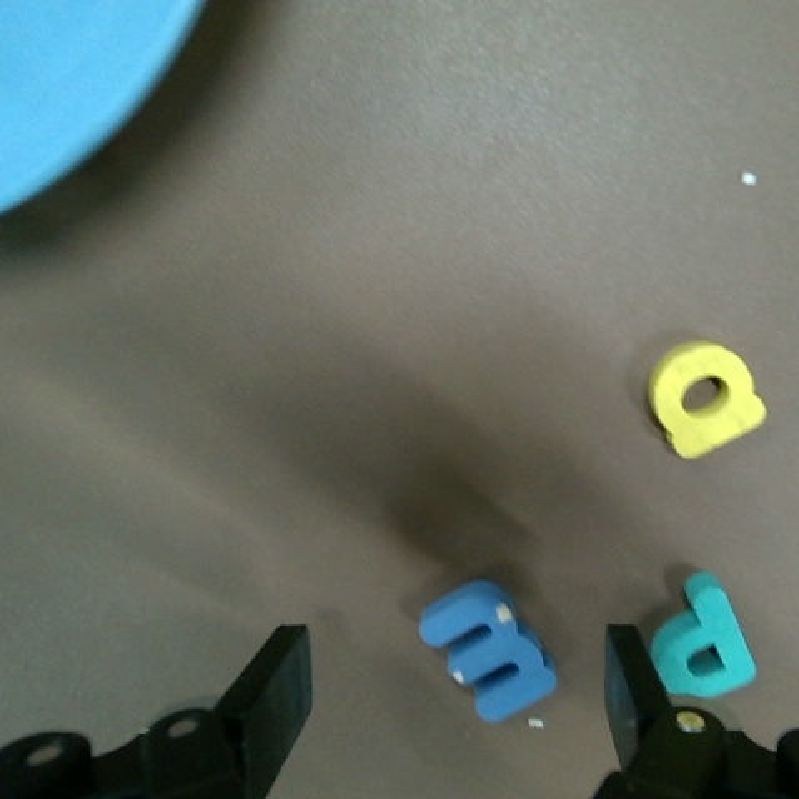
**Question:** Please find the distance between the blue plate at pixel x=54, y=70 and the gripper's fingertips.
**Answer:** 15.7 cm

